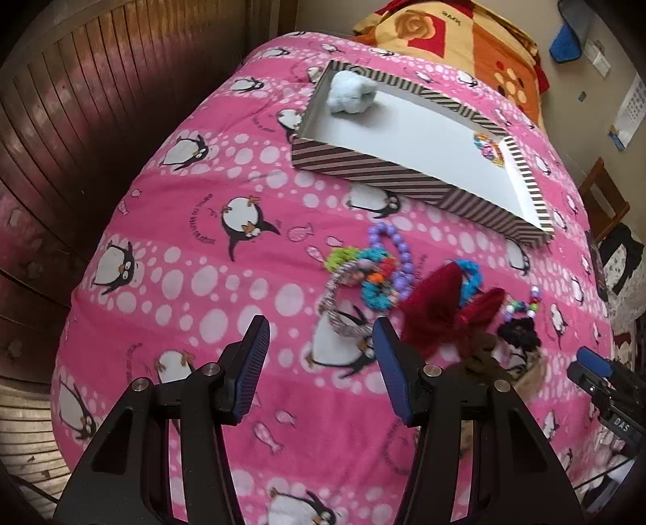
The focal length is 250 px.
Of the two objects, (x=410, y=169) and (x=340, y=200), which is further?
(x=340, y=200)

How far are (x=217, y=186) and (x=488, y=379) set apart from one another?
0.273 m

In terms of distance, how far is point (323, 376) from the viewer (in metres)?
0.152

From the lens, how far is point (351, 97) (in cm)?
22.9

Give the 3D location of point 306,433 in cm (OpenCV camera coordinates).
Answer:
(-0.9, 10.9, 13.4)

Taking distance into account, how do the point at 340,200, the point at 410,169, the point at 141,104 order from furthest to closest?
the point at 141,104
the point at 340,200
the point at 410,169

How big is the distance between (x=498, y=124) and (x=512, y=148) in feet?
0.342

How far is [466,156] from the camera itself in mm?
281

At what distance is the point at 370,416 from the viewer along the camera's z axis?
5.67 inches

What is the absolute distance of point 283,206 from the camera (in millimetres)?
199

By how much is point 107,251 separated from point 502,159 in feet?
1.743

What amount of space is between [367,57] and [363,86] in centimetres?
23.1

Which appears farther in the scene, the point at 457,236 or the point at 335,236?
the point at 457,236

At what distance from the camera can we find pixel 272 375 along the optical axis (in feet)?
0.481

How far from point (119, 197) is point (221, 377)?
0.383m

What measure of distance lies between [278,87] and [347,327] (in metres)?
0.303

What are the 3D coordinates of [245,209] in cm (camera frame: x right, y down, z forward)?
(-6.0, -4.4, 19.3)

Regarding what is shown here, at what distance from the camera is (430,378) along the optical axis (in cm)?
7.2

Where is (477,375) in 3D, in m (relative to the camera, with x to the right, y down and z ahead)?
(0.114, 0.080, 0.140)

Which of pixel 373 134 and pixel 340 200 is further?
pixel 373 134

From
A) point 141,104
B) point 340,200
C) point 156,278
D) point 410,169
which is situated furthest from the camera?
point 141,104

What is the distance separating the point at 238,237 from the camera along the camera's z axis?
0.181m

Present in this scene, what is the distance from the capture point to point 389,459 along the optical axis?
5.16 inches
